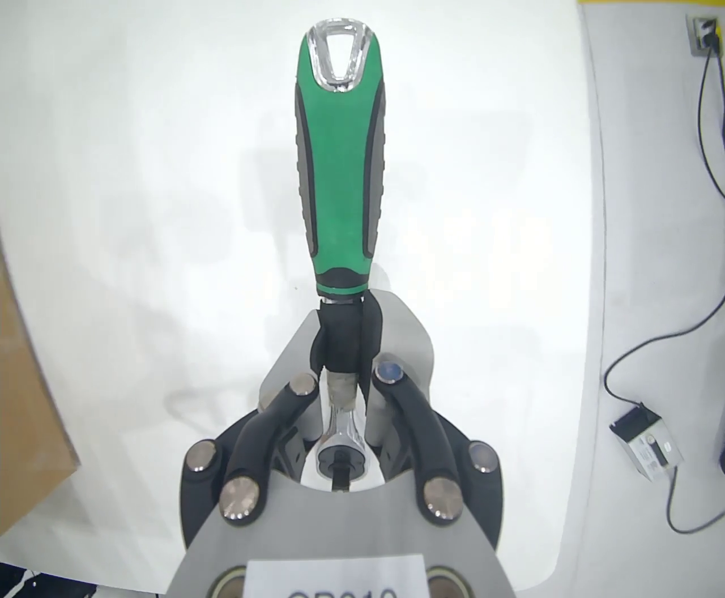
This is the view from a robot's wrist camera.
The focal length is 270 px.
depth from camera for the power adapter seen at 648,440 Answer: Roughly 73.2 centimeters from the viewpoint.
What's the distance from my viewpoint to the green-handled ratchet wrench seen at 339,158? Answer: Roughly 7.6 centimeters.
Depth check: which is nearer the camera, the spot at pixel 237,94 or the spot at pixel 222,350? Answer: Pretty sure it's the spot at pixel 237,94.
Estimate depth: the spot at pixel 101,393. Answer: 19.2 centimeters, roughly.
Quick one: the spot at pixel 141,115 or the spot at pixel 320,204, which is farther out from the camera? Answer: The spot at pixel 141,115.
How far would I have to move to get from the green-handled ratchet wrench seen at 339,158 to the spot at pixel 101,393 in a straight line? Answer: 23.8 centimeters or so.
